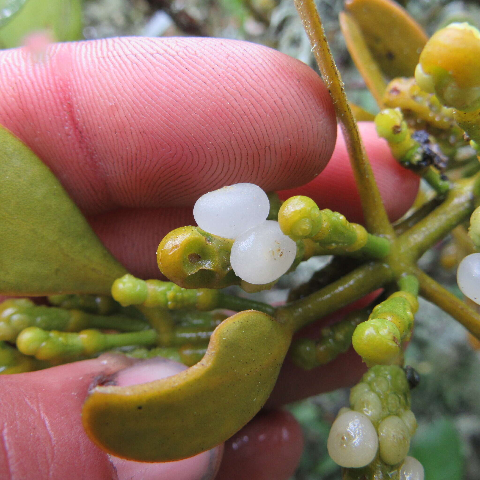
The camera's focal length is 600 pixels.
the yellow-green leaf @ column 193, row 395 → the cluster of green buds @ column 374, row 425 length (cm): 2.1
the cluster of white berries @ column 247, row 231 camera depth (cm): 5.7
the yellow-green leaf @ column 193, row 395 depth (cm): 5.3
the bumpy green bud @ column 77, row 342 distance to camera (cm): 7.1
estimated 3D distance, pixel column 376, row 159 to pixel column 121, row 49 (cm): 3.8
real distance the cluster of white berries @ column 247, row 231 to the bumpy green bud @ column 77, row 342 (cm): 2.7
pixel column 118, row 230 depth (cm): 8.4
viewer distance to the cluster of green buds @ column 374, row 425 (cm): 6.3
